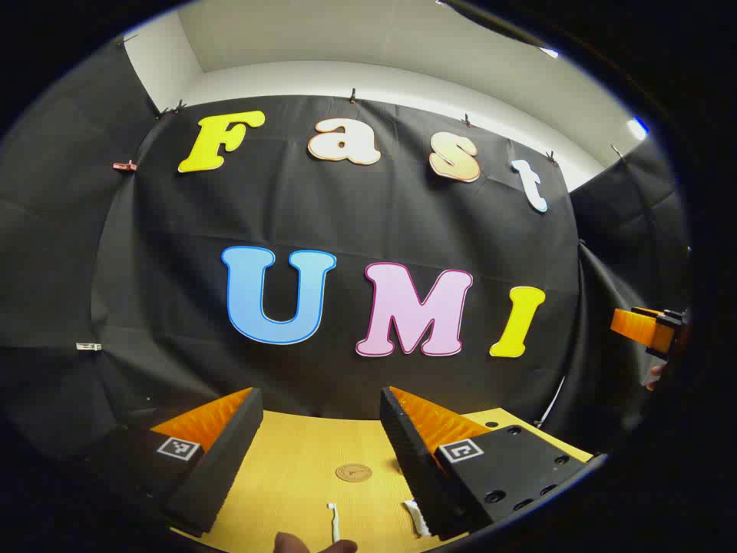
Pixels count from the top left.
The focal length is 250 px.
distance camera pixel (492,330)
Options: 0.50m | 0.78m | 0.32m
0.78m
How far is pixel (345,383) from me, looking through this camera?
Options: 1.43m | 0.36m | 0.71m
0.71m
dist pixel (326,195) to pixel (501,248)?
Options: 0.61m | 0.39m | 0.94m
0.61m
Give me the range from the camera to pixel (326,195).
Options: 0.68m | 0.41m | 1.87m | 1.13m
0.68m
Let me know the depth of pixel (501,248).
Options: 1.39m | 4.64m | 2.54m | 0.76m
0.76m
Tell me how far it is between pixel (127,230) and pixel (319,391).
Options: 0.61m | 1.44m | 0.93m
0.93m
Between pixel (127,230) and pixel (459,425), which is further from where the shot was taken?
Options: pixel (459,425) | pixel (127,230)
pixel (127,230)
Estimate how far from the lens pixel (319,391) is.
Options: 0.70m | 0.16m | 0.33m
0.70m
